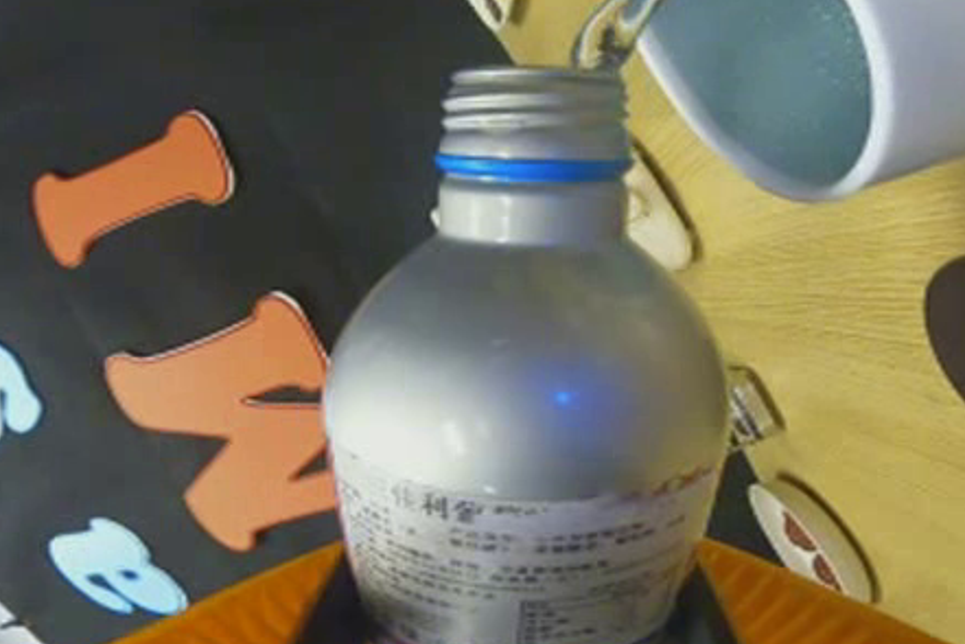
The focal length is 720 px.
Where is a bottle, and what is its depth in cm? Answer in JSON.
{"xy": [528, 375], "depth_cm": 9.2}
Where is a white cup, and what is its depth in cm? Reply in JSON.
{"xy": [946, 3], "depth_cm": 8.9}
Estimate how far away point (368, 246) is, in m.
0.856
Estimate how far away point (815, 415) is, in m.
0.451
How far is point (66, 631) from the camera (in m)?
0.958
